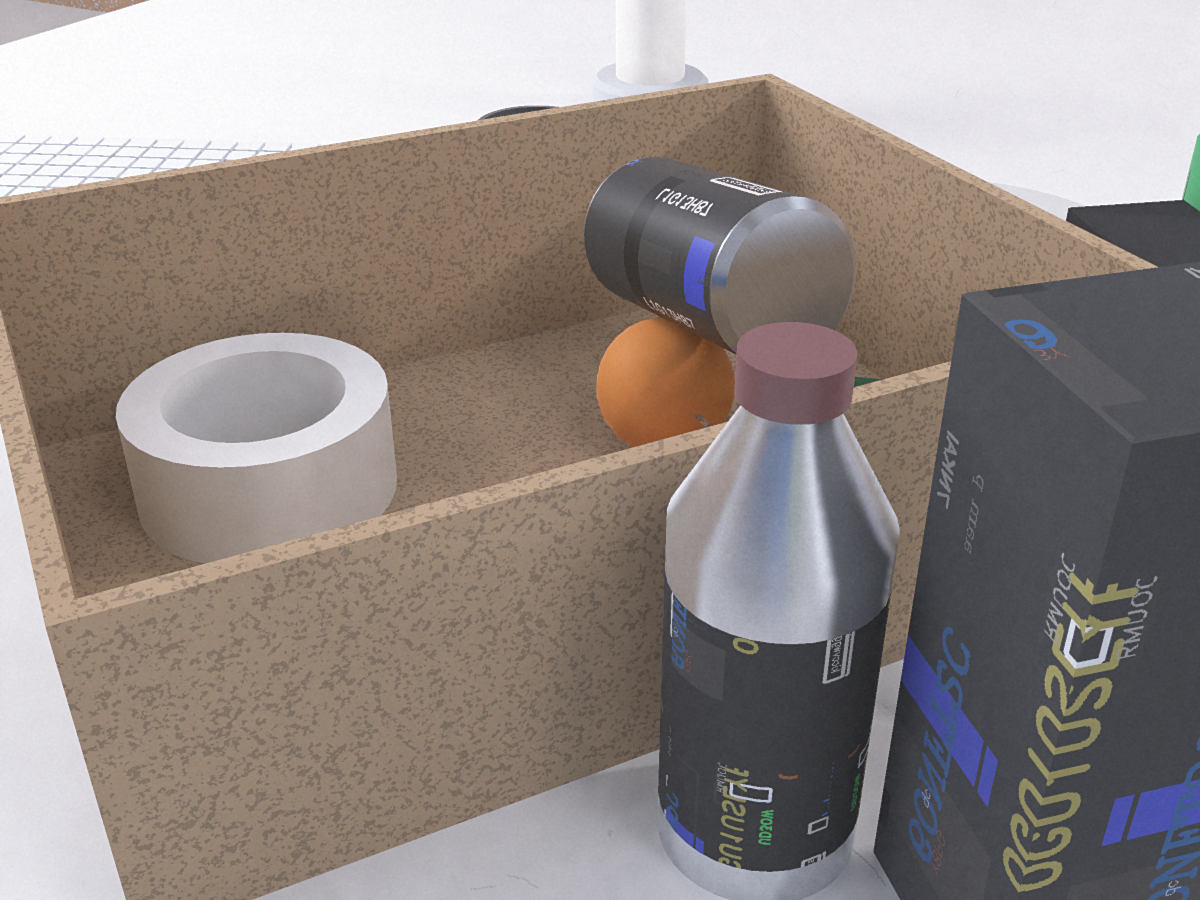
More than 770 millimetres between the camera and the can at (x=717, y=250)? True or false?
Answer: false
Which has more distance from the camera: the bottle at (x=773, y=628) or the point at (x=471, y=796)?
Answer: point at (x=471, y=796)
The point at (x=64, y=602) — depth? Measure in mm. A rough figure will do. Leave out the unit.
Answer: 335
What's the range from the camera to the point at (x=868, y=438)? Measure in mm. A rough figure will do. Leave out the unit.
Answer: 427
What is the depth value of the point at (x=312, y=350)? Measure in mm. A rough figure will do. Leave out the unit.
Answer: 590
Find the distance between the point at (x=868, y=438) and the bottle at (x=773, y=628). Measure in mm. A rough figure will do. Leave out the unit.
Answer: 105
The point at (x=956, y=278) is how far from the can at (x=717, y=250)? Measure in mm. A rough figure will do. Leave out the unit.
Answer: 149
